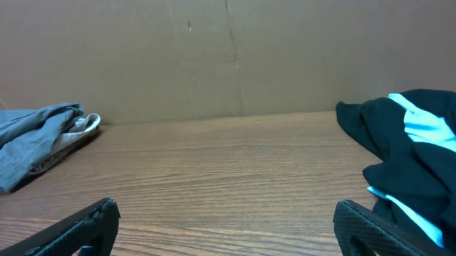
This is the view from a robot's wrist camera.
Camera-to-black cloth at <414, 175> range?
a: 16.7 centimeters
b: 30.8 centimeters
b: 30.8 centimeters
In this wrist-cam shot, is the black cloth at <414, 175> on the left or the right side of the fingers?
a: right
b: left
a: right
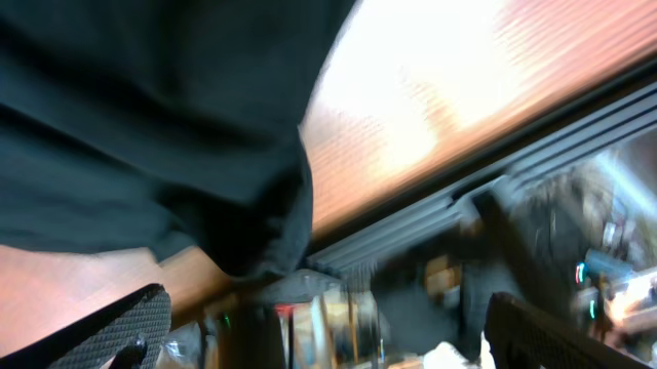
Camera-to-black cloth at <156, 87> range?
a: 21.6 centimeters
b: 14.9 centimeters
c: 7.1 centimeters
d: 10.3 centimeters
b: 14.9 centimeters
In this wrist-cam shot, is the black cloth on the left or the right side of the fingers?
a: left
b: right
a: left
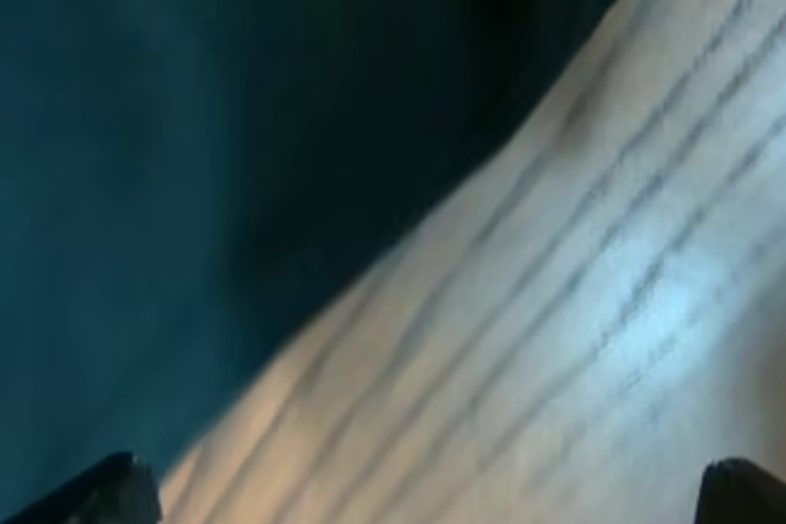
Camera-to-black cloth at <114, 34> range?
a: 13.0 centimeters
b: 62.4 centimeters
c: 5.9 centimeters
d: 28.5 centimeters
a: 13.0 centimeters
In this wrist-cam shot, is the black cloth on the left or the right side of the fingers?
a: right
b: left
b: left
